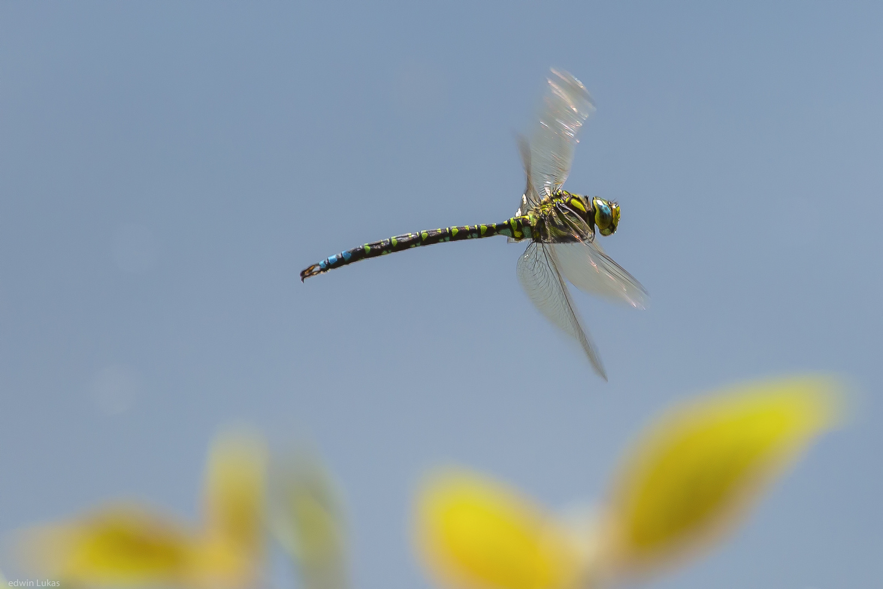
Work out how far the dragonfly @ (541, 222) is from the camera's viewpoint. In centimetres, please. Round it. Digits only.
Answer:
23
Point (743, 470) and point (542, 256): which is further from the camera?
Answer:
point (542, 256)
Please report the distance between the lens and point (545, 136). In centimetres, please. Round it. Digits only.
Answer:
22
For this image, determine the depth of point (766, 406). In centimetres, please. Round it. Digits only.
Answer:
10
